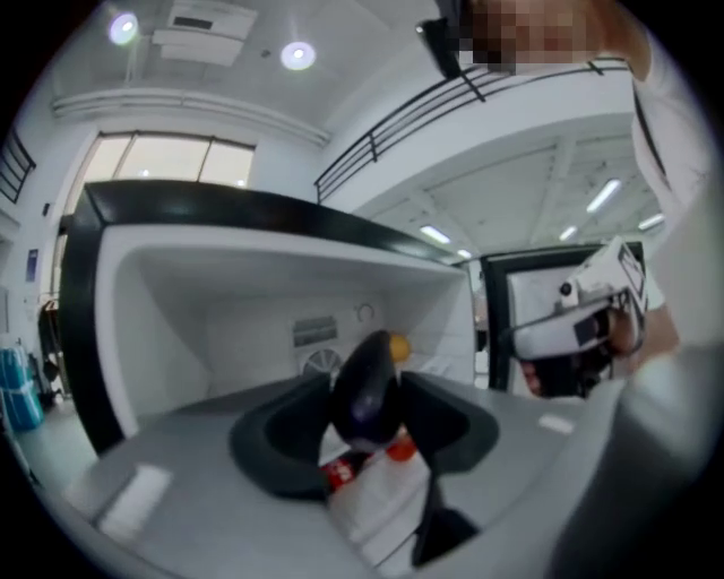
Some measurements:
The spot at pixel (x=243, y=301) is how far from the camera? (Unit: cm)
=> approx. 21.8 cm
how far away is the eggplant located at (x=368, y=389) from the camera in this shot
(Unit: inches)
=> approx. 3.3 in
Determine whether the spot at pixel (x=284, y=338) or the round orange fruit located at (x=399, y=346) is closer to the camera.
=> the spot at pixel (x=284, y=338)
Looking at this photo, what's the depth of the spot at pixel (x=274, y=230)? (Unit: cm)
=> approx. 7.1 cm
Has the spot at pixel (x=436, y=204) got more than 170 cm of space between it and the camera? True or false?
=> true
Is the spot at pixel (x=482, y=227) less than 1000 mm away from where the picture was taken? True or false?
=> false
